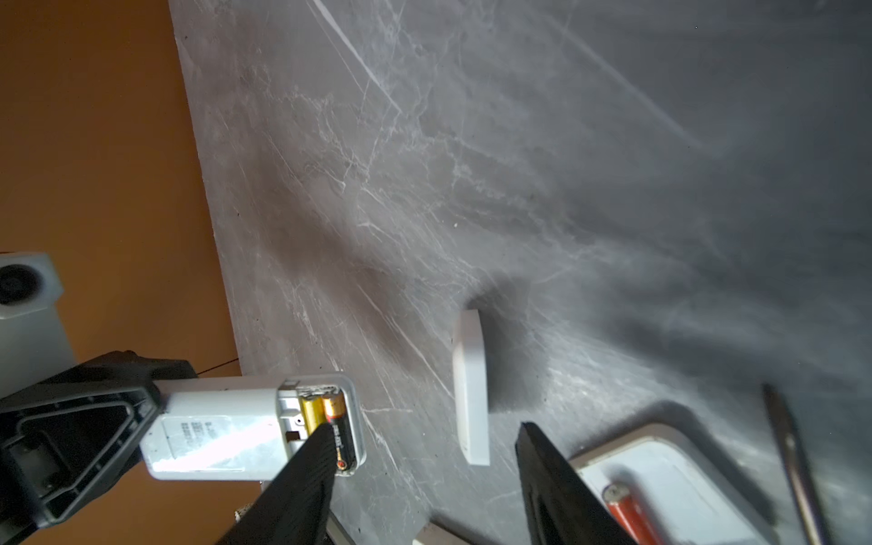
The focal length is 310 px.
Suppose the picture is mirrored top-to-bottom. Is the orange-red battery near <622, 504> then to the right or left of the yellow battery near <310, 403>?
A. left
B. right
B

Which side of the orange-red battery near <622, 504> would I tap, right or left as seen in the image, to move it farther from the yellow battery near <310, 403>?
A. right
B. left
B

